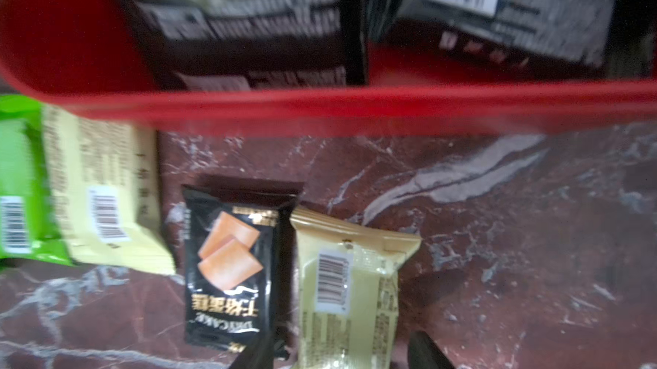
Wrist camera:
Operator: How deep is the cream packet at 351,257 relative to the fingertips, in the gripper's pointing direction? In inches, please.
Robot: For the fingertips to be even with the cream packet at 351,257, the arm must advance 0.7 in.
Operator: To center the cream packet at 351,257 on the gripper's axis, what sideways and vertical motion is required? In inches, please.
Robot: The sideways and vertical offset from the gripper's axis to the cream packet at 351,257 is 0.2 in right and 1.0 in up.
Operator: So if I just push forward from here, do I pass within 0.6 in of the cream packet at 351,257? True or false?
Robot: false
